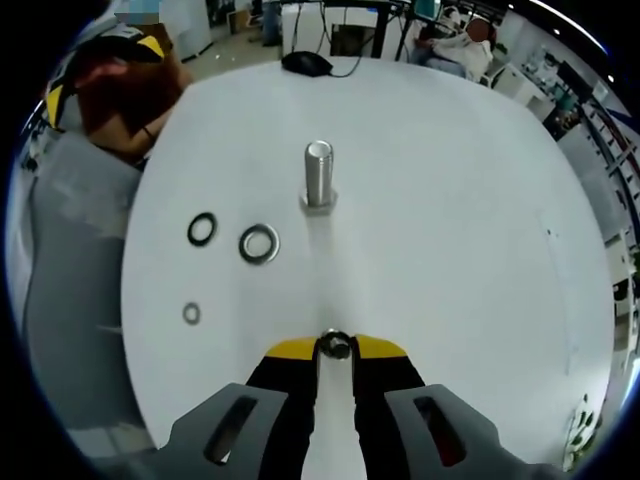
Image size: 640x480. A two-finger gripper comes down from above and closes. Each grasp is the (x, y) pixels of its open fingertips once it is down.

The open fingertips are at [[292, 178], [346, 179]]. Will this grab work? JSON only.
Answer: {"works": true}

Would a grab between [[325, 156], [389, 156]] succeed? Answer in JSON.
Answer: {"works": false, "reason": "misses"}

